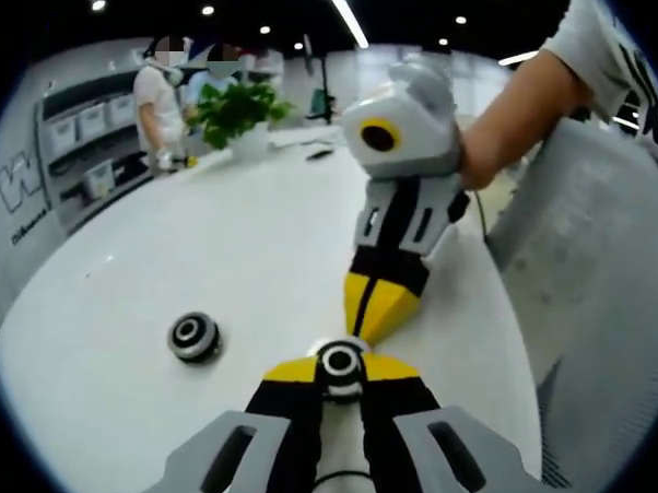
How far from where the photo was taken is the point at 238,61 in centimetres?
243.4

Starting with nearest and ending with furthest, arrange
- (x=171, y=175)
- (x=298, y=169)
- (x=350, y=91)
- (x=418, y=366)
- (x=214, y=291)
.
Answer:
(x=418, y=366) < (x=214, y=291) < (x=298, y=169) < (x=171, y=175) < (x=350, y=91)

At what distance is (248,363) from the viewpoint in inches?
5.48

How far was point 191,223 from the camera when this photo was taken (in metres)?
0.341

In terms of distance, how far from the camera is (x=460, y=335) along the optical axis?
0.141 meters

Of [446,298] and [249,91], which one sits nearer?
[446,298]

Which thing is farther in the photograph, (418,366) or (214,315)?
(214,315)

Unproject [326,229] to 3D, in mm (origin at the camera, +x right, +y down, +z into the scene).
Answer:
(-3, -21, 281)

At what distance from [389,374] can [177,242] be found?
332 mm

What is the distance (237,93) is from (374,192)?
2.228 feet

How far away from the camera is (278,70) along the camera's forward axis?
3.516 metres

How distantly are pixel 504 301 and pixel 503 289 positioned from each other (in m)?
0.016

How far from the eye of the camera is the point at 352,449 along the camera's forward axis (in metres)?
0.088

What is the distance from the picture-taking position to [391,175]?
6.51 inches

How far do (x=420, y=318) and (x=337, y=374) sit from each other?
8.2cm

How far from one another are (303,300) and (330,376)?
0.270ft

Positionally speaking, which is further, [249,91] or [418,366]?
[249,91]

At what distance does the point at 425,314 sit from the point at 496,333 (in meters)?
0.062

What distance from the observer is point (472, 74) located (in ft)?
10.625

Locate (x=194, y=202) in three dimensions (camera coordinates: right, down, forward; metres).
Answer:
(-0.290, -0.095, 0.433)

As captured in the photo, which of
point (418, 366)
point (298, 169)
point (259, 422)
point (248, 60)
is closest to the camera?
point (259, 422)

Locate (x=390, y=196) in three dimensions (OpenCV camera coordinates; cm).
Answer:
(4.7, -3.8, 16.9)

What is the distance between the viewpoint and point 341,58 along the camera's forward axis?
3960 millimetres
